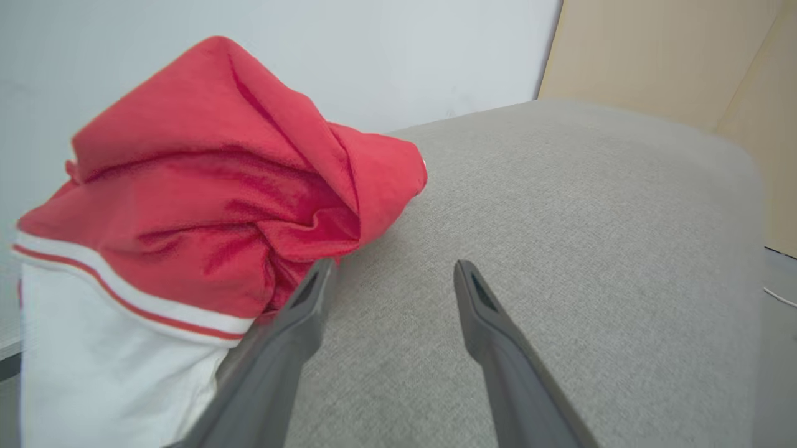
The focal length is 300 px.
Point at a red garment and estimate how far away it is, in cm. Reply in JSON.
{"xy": [228, 188], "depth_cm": 13.6}
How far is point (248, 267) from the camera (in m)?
0.143
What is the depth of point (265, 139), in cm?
13.5
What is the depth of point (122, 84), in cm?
42.0
